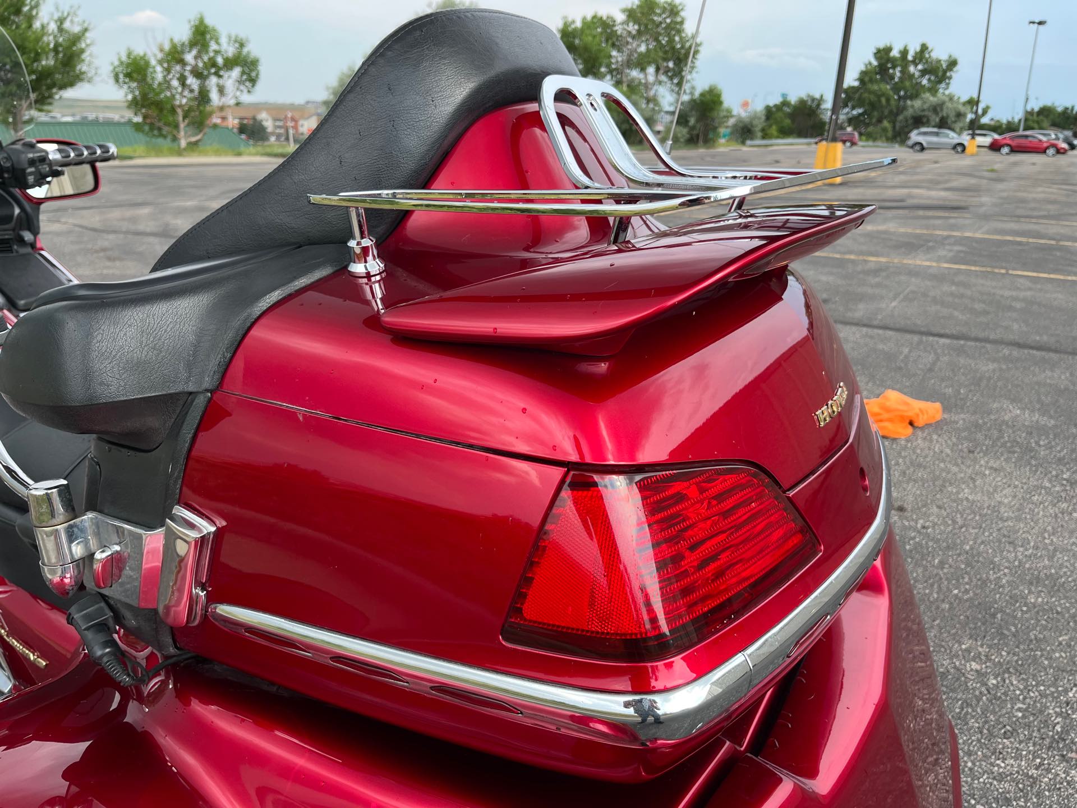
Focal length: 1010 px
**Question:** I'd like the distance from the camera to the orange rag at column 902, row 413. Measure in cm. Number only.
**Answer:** 246.2

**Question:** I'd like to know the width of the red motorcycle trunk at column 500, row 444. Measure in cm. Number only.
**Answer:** 55.8

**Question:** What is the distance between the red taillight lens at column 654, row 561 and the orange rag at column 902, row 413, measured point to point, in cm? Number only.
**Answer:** 197.7

